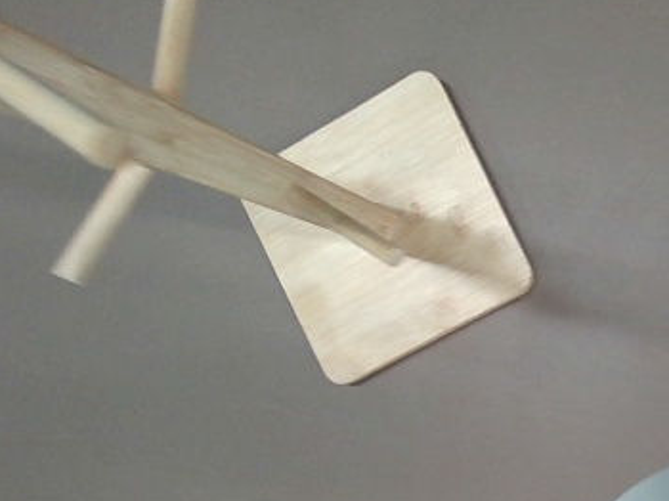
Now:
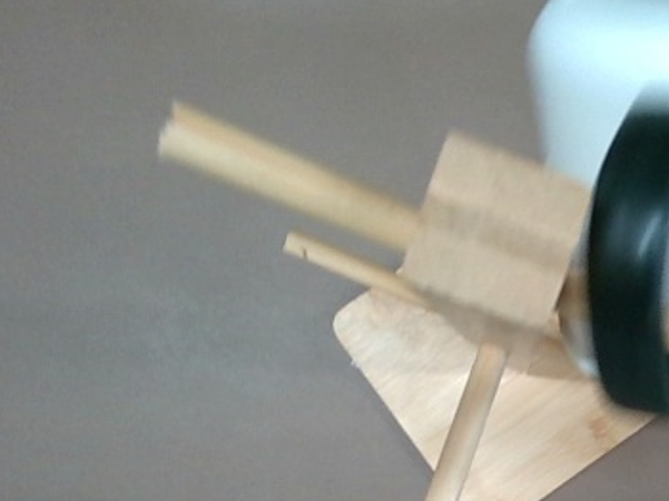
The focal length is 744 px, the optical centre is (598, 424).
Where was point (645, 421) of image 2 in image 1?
[485, 307]
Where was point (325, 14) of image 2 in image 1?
out of view
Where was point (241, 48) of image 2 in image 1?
out of view
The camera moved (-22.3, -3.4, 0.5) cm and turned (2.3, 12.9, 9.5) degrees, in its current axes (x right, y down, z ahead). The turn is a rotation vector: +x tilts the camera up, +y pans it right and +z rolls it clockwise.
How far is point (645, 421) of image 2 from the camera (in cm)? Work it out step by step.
In image 1: (485, 307)
Lens distortion: small
Without the rotation = (485, 307) rotated by (-2.3, -12.9, -9.5) degrees = (289, 367)
Shift in x = 289 - 645 = -356 px
Pixels from centre = 289 - 598 = -309 px
Depth = (focal length * move right - pixels from centre * move ahead) / shift = (744 * (-22.3) - (-309) * 0.5) / (-356) = (-16591.2 - (-154.5)) / (-356) = -16436.7 / (-356) = 46.2 cm
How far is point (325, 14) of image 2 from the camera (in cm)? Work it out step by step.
In image 1: out of view, so can't triangulate
Depth by eye: about 43.8 cm
